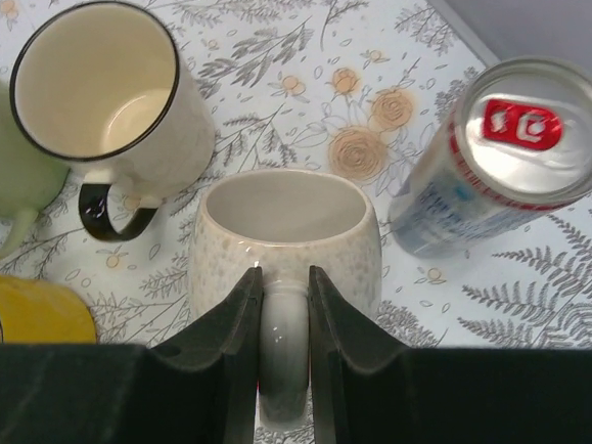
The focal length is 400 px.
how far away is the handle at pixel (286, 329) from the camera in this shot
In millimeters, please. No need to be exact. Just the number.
115
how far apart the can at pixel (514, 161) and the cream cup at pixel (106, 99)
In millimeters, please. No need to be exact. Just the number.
250
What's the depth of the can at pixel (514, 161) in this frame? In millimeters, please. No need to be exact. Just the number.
129
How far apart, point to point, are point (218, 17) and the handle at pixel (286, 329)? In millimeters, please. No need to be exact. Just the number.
269
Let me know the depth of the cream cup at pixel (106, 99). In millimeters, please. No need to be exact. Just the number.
268
